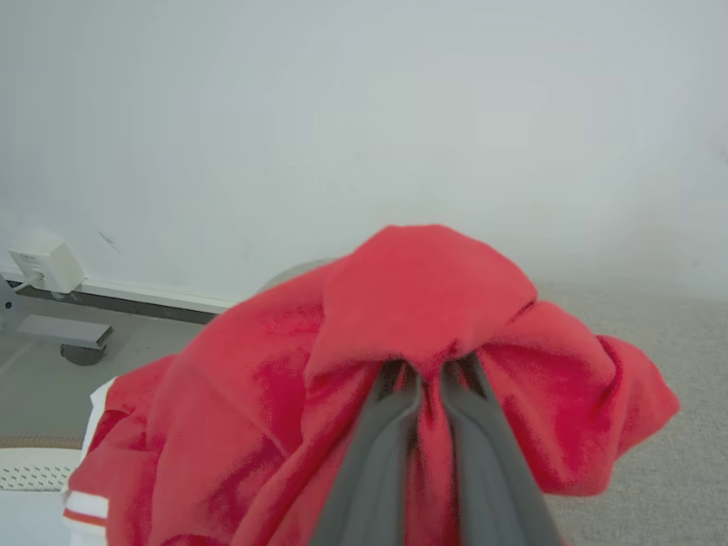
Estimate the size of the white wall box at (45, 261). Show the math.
Physical size ≈ 12.4 cm
Endpoints: (27, 232), (65, 294)
Size in the image = √((65 - 27)² + (294 - 232)²) = 73 px
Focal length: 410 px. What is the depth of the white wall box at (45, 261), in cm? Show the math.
Distance from the camera = focal length × physical size / size in the image = 410 × 12.4 / 73 = 69.6 cm
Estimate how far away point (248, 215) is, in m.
0.595
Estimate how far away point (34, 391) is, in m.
0.650
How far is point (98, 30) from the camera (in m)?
0.457
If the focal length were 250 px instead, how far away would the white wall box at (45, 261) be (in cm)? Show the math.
Distance from the camera = focal length × physical size / size in the image = 250 × 12.4 / 73 = 42.5 cm
